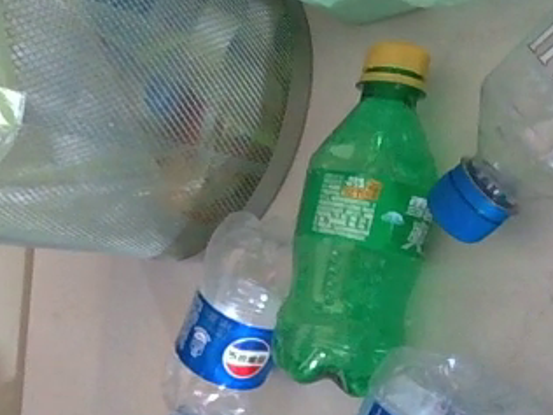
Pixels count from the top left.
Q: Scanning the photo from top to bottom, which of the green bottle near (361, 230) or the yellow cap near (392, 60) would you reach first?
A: The yellow cap
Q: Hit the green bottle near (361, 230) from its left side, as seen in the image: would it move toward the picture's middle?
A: No
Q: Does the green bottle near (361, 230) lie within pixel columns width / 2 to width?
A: Yes
